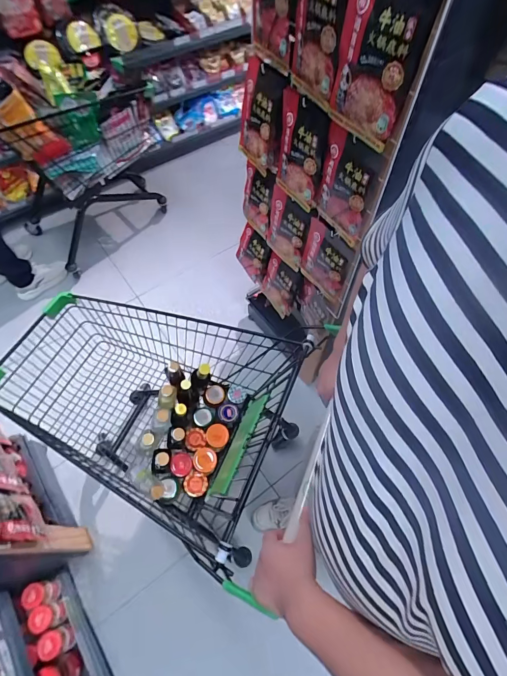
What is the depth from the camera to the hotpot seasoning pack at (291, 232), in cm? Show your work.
Opposite edges: (275, 184), (297, 270)
Actual size across the view: about 25.7 cm
Size in the image = sqrt((297 - 275)^2 + (270 - 184)^2) = 89 px
Focal length: about 350 px
Depth = focal length * actual size / size in the image = 350 * 25.7 / 89 = 101.1 cm
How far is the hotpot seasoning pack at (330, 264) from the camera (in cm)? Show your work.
Opposite edges: (313, 217), (335, 301)
Actual size across the view: about 23.6 cm
Size in the image = sqrt((335 - 313)^2 + (301 - 217)^2) = 87 px
Depth = focal length * actual size / size in the image = 350 * 23.6 / 87 = 94.9 cm
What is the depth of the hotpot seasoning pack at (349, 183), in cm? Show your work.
Opposite edges: (331, 122), (353, 244)
Actual size across the view: about 26.9 cm
Size in the image = sqrt((353 - 331)^2 + (244 - 122)^2) = 124 px
Depth = focal length * actual size / size in the image = 350 * 26.9 / 124 = 75.9 cm
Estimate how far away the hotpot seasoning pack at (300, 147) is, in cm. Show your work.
Opposite edges: (309, 99), (301, 204)
Actual size across the view: about 25.1 cm
Size in the image = sqrt((309 - 301)^2 + (204 - 99)^2) = 105 px
Depth = focal length * actual size / size in the image = 350 * 25.1 / 105 = 83.7 cm
